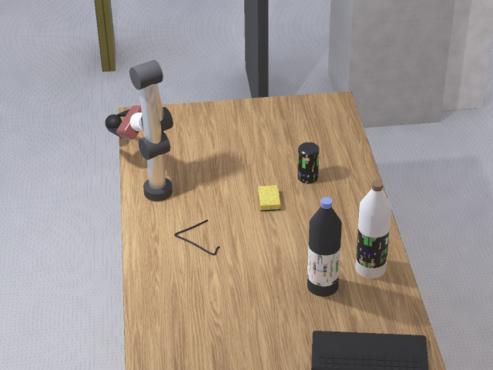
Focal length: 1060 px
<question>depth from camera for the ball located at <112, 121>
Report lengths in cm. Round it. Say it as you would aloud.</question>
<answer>three hundred forty-five centimetres</answer>
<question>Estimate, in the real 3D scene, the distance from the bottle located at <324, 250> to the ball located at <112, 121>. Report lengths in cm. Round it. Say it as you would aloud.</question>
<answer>ninety-five centimetres</answer>
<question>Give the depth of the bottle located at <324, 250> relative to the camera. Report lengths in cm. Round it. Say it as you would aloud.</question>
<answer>two hundred eighty-eight centimetres</answer>
